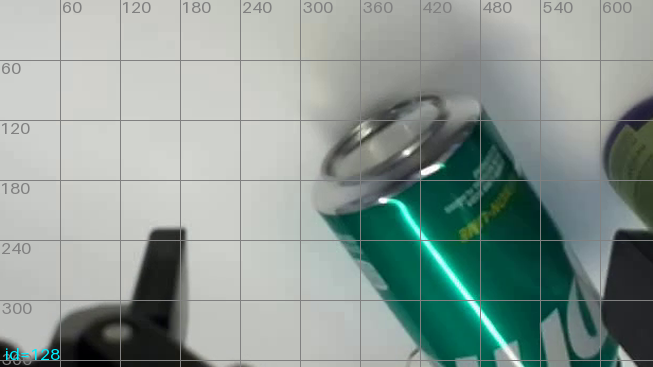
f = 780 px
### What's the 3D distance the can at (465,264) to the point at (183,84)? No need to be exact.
0.13 m

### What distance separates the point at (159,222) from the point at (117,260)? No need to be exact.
0.03 m

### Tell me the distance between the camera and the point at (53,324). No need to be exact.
0.35 m

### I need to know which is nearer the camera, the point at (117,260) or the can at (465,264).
the can at (465,264)

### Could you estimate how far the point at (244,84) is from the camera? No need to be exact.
0.30 m

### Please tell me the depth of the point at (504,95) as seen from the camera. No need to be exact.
0.31 m

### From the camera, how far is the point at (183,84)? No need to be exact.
0.30 m

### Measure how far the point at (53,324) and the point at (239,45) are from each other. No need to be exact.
0.16 m

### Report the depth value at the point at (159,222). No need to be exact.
0.33 m

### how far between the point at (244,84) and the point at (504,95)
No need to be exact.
0.10 m

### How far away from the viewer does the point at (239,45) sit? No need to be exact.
0.30 m

